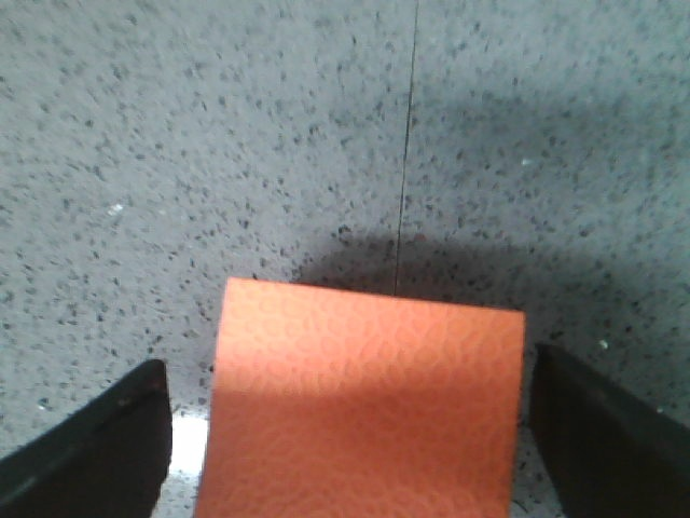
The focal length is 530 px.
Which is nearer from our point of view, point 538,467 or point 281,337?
point 281,337

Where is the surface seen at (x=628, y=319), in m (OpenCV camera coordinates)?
(0.088, 0.023, 0.164)

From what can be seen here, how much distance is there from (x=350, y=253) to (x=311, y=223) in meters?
0.02

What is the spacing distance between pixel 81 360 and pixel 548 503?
0.500 feet

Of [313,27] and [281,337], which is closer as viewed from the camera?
[281,337]

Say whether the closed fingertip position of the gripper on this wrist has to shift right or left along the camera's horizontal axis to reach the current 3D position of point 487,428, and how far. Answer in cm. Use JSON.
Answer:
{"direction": "right", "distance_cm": 2.4}

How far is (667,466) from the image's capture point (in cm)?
7.0

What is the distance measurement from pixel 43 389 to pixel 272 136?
112 millimetres

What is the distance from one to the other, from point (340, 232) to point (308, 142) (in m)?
0.03

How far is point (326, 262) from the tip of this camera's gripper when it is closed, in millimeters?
63

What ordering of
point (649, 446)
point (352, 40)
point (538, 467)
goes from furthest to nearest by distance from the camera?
1. point (352, 40)
2. point (538, 467)
3. point (649, 446)

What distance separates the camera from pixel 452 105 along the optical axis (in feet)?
0.58

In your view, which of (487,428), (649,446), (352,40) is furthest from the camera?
(352,40)

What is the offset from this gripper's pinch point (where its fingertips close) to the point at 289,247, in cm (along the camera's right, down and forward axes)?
(-2.0, -3.2, 5.9)

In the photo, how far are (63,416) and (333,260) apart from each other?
0.331ft

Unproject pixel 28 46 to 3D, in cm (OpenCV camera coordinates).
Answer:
(-11.3, -7.2, 19.2)

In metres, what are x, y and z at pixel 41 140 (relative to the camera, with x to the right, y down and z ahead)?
(-0.105, -0.037, 0.187)

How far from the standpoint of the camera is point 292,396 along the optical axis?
0.10 meters

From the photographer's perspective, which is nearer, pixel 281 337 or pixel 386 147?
pixel 281 337

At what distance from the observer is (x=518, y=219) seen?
17.1 cm

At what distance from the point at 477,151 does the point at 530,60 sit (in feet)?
0.12

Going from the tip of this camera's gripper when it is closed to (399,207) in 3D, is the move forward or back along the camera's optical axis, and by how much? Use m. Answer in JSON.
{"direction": "forward", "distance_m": 0.058}

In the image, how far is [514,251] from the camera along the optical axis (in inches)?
6.68

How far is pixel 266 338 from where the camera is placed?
0.10m

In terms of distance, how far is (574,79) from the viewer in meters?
0.18

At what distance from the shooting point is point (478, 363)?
99 millimetres

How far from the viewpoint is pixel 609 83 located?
17.5 centimetres
